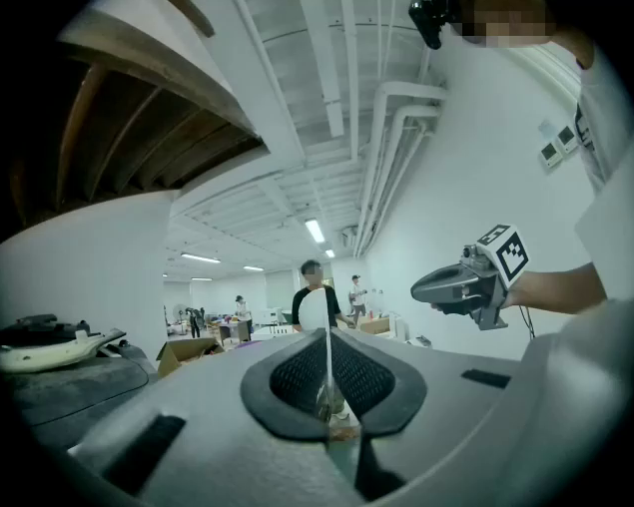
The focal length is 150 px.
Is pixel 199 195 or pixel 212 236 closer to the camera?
pixel 199 195

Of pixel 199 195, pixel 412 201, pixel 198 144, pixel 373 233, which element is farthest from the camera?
pixel 373 233

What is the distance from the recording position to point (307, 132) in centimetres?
117.4

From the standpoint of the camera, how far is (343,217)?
3131 millimetres

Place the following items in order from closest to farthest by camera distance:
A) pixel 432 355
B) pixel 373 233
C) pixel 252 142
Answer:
pixel 432 355 < pixel 252 142 < pixel 373 233

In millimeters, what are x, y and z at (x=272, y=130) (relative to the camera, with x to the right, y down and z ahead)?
(-345, -928, 930)

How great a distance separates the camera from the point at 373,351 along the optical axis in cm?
6.6

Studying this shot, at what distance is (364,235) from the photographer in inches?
137.70

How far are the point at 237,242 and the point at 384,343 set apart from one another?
399.7cm

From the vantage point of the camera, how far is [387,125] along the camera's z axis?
3.193ft

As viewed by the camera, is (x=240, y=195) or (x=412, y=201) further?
(x=240, y=195)

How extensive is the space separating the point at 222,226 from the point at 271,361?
10.816 ft

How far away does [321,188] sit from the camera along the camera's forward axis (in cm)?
209.9

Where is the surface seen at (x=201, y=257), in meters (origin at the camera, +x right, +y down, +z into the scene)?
(-2.944, 0.113, 3.328)

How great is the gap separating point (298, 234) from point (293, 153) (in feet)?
8.30

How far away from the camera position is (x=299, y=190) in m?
2.10

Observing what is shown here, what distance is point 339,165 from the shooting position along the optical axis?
4.206 ft

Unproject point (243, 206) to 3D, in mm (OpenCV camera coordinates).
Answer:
(-1191, -762, 2246)

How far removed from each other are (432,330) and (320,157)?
8.063ft

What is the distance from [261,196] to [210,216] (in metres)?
1.07

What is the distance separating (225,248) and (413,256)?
424.2 centimetres

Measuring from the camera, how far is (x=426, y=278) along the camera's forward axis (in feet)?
0.72

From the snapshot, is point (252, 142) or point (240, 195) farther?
point (240, 195)
